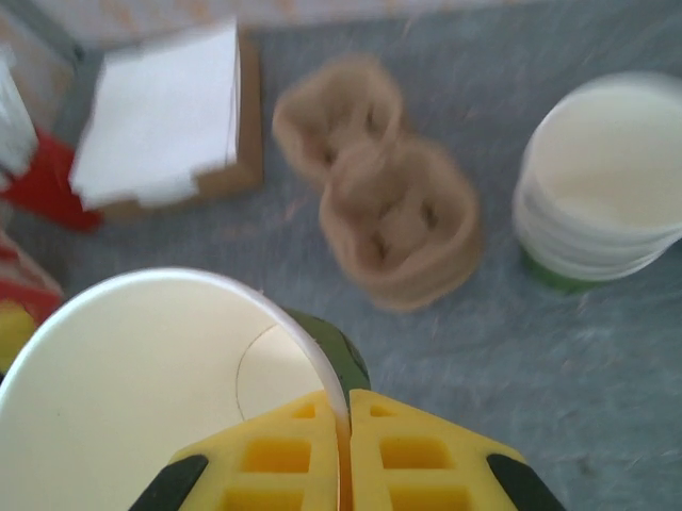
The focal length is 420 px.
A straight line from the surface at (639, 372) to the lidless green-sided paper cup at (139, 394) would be 35 cm long.
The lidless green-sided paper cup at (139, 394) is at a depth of 13 cm.
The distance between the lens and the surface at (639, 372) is 32 cm.
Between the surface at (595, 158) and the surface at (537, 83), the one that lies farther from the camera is the surface at (537, 83).
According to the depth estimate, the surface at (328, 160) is 38 cm from the camera.
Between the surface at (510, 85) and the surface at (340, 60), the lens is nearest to the surface at (510, 85).
